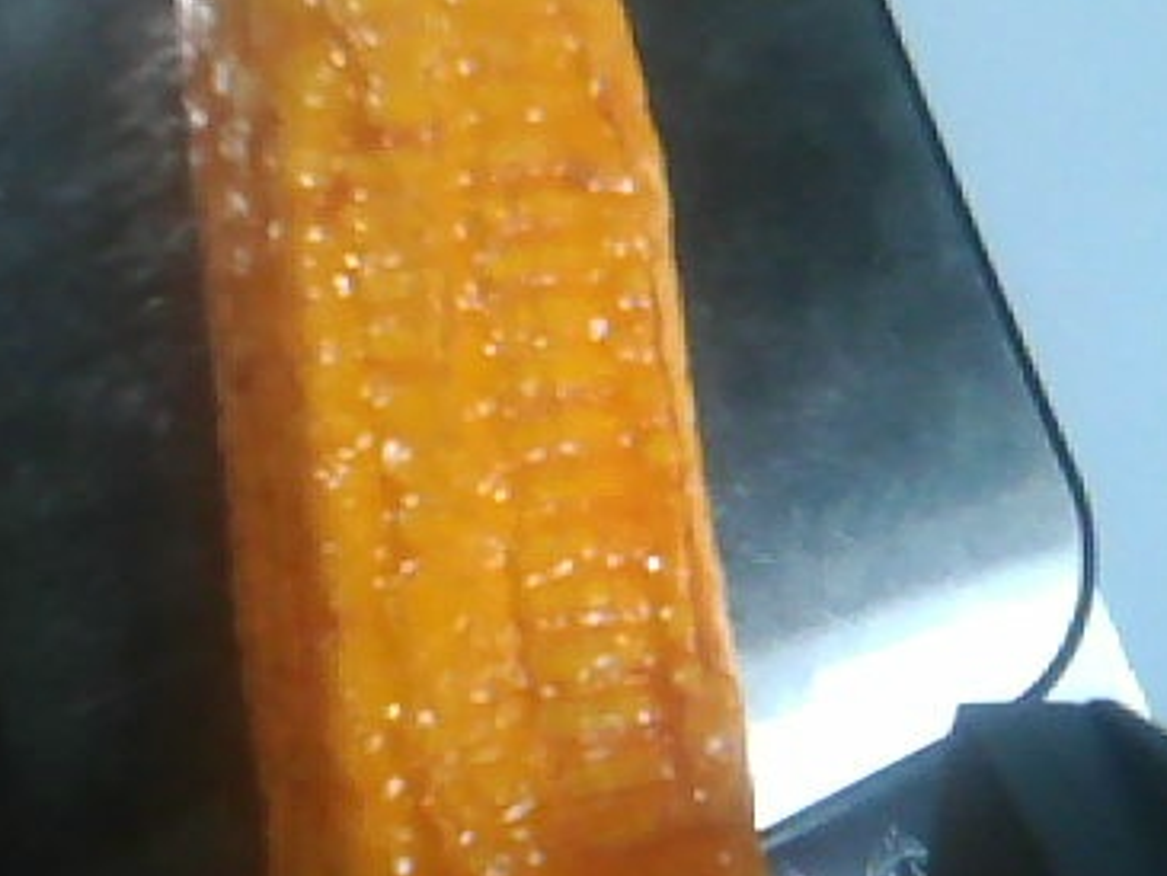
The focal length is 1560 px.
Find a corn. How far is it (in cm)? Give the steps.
Location: (490, 672)
Edges: (232, 508), (699, 457)
Apparent size = √((699 - 232)² + (508 - 457)²) = 470 px
Actual size ≈ 3.7 cm
Depth = focal length × actual size / apparent size = 1560 × 3.7 / 470 = 12.3 cm
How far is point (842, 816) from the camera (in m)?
0.180
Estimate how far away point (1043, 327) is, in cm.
22.8
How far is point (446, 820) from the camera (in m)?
0.112
